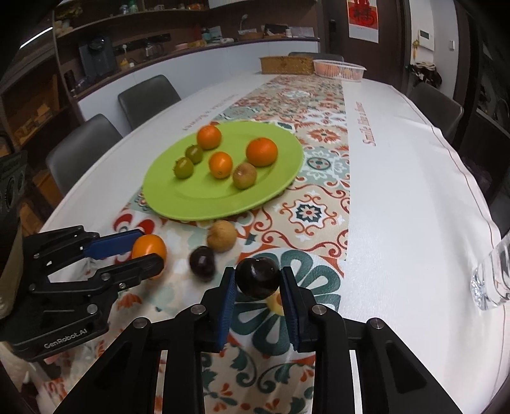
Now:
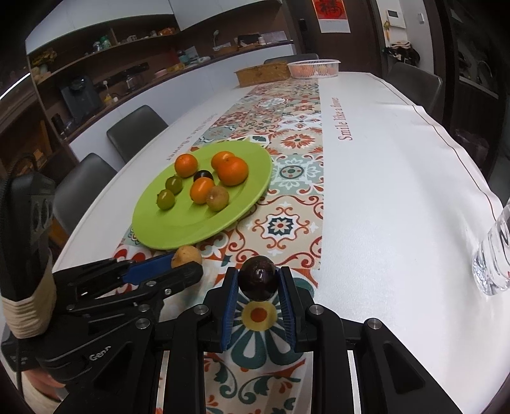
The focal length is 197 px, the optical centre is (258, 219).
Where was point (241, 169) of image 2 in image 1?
[271, 151]
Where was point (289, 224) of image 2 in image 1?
[317, 212]
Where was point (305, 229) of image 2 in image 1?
[333, 220]
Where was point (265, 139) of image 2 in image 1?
[291, 127]
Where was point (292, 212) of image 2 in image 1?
[320, 202]
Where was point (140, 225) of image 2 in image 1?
[151, 190]
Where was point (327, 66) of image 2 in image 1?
[352, 70]
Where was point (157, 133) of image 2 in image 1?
[171, 104]
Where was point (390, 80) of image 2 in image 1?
[411, 97]
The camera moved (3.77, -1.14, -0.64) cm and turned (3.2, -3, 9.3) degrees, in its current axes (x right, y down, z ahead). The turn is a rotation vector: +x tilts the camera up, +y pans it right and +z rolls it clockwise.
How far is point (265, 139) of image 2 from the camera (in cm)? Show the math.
Same point in image 1: (291, 127)
Lens distortion: too large to triangulate
Depth by eye ≈ 33.6 cm
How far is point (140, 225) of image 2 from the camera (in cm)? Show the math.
Same point in image 1: (151, 190)
Lens distortion: too large to triangulate
Depth by eye ≈ 23.6 cm
